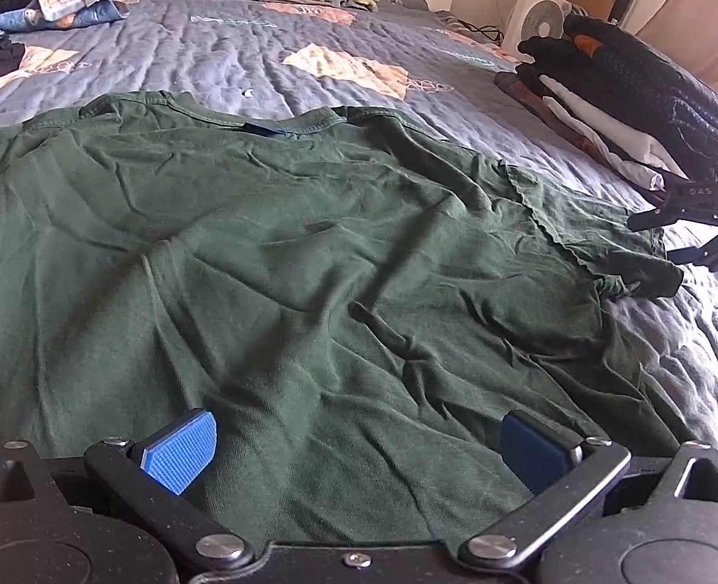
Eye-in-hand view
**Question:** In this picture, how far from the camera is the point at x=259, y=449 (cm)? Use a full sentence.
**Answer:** The distance from the camera to the point at x=259, y=449 is 16.8 cm.

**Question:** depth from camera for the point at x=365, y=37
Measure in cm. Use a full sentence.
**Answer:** In this image, the depth of the point at x=365, y=37 is roughly 88.5 cm.

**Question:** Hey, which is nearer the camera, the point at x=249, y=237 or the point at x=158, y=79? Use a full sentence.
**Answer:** From the camera's viewpoint, the closer of the point at x=249, y=237 and the point at x=158, y=79 is the point at x=249, y=237.

